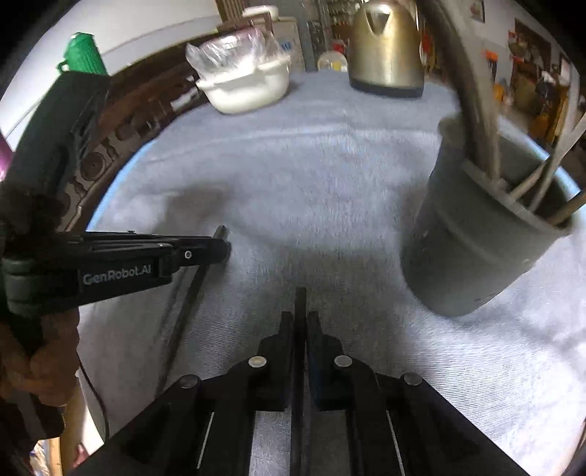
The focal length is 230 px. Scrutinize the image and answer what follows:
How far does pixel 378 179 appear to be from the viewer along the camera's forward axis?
0.193 m

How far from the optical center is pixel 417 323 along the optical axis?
124 mm

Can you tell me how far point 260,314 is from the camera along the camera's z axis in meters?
0.145

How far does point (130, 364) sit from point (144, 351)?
0.022m

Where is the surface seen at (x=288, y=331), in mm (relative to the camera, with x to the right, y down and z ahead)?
(-3, 34, 102)

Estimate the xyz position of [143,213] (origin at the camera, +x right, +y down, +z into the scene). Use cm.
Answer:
(-19.0, -5.6, 23.0)

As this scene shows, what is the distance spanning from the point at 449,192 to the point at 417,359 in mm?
98

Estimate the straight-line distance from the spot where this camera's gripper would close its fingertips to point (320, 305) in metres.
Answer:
0.021

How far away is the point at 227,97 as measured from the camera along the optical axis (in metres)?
0.301

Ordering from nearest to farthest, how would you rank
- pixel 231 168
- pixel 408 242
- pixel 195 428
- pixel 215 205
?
pixel 195 428 → pixel 408 242 → pixel 215 205 → pixel 231 168

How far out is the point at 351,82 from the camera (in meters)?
0.338

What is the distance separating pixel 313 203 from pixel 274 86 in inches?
11.17

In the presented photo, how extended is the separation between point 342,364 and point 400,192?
0.163m

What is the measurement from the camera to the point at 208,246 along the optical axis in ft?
0.474

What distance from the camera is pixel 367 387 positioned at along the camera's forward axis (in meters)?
0.064

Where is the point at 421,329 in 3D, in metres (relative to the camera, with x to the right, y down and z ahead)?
(0.078, 0.044, 0.121)

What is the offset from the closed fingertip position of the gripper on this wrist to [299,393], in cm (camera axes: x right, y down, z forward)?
(0.0, 3.7, -2.2)

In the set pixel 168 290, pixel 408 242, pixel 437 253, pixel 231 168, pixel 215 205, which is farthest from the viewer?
pixel 231 168

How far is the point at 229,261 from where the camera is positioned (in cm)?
17.1

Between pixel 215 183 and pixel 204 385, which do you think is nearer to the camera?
pixel 204 385

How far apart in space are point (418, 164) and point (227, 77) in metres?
0.310

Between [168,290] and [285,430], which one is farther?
[168,290]

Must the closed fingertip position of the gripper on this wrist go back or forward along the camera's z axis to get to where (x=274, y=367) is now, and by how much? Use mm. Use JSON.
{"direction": "back", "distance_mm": 49}

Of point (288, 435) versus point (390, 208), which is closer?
point (288, 435)

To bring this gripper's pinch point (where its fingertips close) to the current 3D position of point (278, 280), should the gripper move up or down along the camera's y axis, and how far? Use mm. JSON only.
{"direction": "up", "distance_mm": 22}

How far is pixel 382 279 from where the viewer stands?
0.473ft

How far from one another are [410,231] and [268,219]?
0.116 meters
